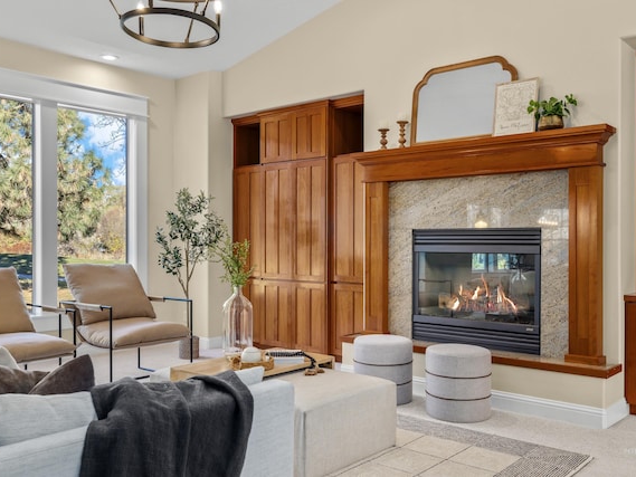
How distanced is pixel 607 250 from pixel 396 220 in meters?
1.62

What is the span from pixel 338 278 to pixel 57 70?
328 centimetres

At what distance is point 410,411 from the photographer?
416 centimetres

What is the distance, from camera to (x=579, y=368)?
389 centimetres

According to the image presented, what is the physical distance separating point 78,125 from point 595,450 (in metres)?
5.27

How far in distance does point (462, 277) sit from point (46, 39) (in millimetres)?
4158

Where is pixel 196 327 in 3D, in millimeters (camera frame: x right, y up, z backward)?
(-1307, -960, -6655)

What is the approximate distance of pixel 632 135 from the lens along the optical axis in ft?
13.5

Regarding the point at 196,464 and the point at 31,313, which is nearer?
the point at 196,464

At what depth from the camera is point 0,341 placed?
407 centimetres

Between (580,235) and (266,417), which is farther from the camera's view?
(580,235)

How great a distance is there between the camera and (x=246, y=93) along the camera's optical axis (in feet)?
20.9

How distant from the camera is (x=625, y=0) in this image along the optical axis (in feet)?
12.9

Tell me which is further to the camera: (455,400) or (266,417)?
(455,400)

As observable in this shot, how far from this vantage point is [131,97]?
6.45 m

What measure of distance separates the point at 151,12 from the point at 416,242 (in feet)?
8.85

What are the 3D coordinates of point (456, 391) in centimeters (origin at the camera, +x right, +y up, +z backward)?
(87, -97, -390)

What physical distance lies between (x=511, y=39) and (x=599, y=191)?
1.29 meters

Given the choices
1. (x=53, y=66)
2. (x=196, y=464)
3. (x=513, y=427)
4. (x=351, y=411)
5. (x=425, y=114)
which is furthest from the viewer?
(x=53, y=66)

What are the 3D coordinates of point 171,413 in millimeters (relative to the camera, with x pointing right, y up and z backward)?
(-417, -500, -1767)

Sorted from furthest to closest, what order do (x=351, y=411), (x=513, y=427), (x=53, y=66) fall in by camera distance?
(x=53, y=66) > (x=513, y=427) > (x=351, y=411)

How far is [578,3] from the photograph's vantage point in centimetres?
411

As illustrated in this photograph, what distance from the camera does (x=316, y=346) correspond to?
5.82 meters
